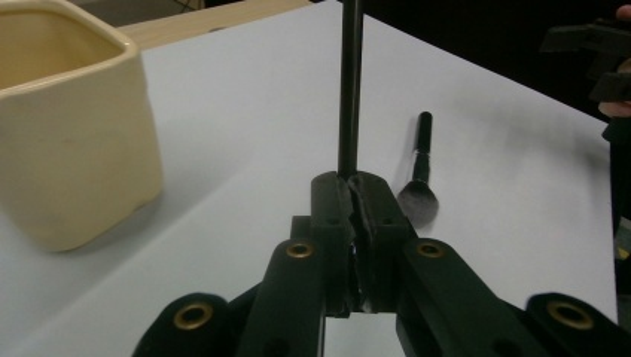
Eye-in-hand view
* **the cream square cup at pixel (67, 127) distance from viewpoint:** 5.6 inches
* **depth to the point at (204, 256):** 8.2 inches
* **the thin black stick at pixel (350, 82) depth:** 4.3 inches
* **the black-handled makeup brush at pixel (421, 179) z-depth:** 10.8 inches
